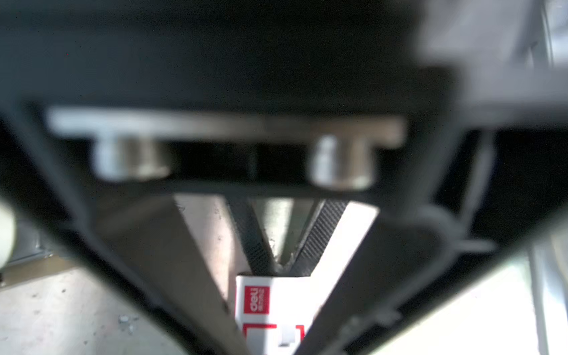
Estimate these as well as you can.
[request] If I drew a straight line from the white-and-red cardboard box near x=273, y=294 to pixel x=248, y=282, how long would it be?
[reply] 1.3cm.
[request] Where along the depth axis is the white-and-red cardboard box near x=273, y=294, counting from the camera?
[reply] 8.5cm.
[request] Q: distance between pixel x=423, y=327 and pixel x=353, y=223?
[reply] 5.2cm.
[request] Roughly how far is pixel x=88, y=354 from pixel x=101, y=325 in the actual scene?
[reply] 1.2cm.
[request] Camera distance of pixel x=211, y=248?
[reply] 10.1cm.
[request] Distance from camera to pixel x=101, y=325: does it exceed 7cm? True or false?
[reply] True.
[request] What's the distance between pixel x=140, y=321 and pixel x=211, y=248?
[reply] 4.2cm.
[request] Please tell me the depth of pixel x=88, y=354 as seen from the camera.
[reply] 9.0cm.
